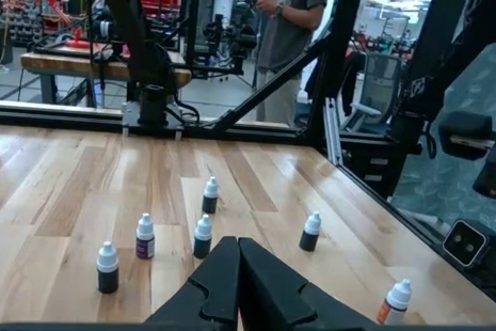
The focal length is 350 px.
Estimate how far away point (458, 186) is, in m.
1.914
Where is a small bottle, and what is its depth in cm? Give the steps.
Pixel: (145, 227)
Edges: (145, 214), (145, 258)
Size in the image = 258 - 214 = 44 px
Actual size ≈ 4.8 cm
Distance from the camera = focal length · actual size / size in the image = 350 · 4.8 / 44 = 38.2 cm
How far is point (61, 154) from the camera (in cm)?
57.8
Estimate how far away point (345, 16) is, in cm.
68.5
